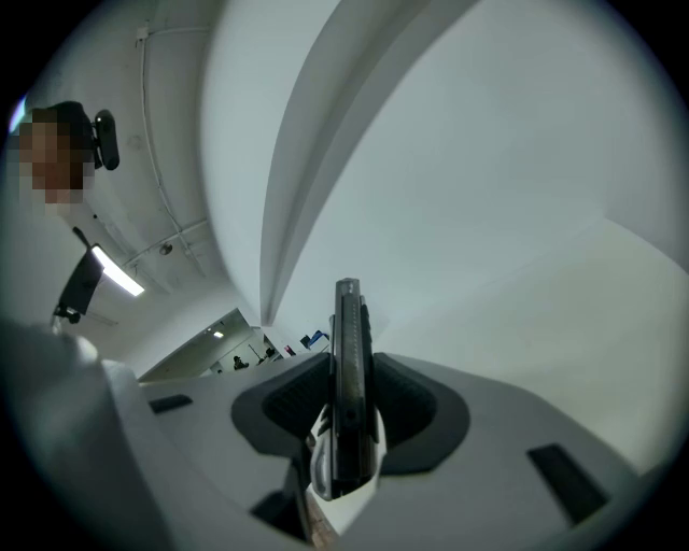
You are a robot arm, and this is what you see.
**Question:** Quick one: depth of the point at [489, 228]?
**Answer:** about 30.0 centimeters

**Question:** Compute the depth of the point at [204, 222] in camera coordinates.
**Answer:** about 187.6 centimeters

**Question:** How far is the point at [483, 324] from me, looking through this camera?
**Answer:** about 33.3 centimeters

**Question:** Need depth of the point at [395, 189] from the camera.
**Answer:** about 40.7 centimeters

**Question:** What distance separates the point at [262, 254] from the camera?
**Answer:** about 87.8 centimeters

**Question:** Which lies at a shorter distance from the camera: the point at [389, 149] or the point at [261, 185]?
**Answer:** the point at [389, 149]

